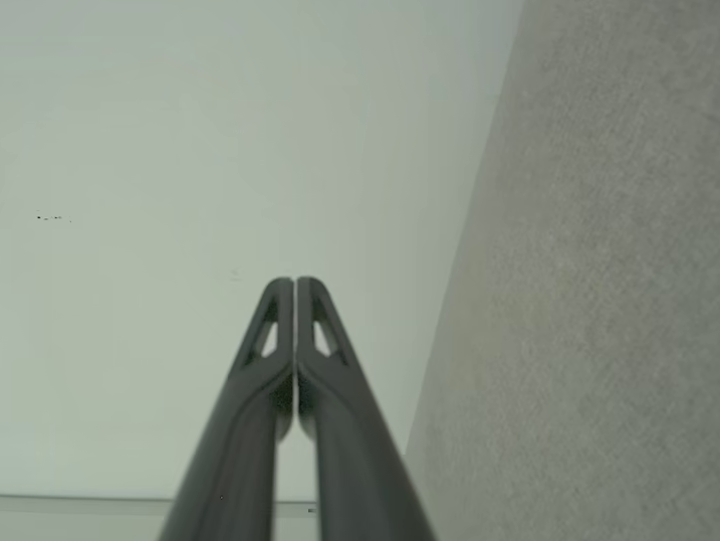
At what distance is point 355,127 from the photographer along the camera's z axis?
600mm

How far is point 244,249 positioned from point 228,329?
15.6cm

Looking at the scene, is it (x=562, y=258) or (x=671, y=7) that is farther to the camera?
(x=562, y=258)

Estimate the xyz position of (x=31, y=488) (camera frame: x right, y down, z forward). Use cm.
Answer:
(-65.0, 43.5, 88.2)

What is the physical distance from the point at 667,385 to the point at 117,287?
703 mm

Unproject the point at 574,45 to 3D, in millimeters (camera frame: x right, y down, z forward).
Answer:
(112, -119, 273)

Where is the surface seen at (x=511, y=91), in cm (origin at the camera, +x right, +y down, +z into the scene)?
(10.4, -12.6, 35.8)

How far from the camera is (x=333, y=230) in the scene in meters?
0.681

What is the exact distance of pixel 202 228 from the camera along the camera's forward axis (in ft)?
2.180

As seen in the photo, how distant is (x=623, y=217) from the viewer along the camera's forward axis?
22.9 centimetres

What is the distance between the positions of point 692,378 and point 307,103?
490mm

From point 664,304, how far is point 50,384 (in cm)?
86.0

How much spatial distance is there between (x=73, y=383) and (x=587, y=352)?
31.32 inches

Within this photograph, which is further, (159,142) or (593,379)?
(159,142)

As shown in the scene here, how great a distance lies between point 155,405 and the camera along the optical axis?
2.759 feet

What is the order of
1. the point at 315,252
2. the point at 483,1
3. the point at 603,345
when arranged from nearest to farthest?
the point at 603,345
the point at 483,1
the point at 315,252

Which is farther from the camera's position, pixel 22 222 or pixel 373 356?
pixel 373 356

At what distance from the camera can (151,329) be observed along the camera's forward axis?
29.92 inches

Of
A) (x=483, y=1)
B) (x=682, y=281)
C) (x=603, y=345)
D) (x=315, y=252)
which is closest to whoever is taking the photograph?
(x=682, y=281)

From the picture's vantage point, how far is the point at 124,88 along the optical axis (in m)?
0.547

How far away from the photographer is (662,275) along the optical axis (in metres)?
0.205

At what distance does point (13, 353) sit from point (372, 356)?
581 millimetres

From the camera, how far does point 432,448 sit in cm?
51.2
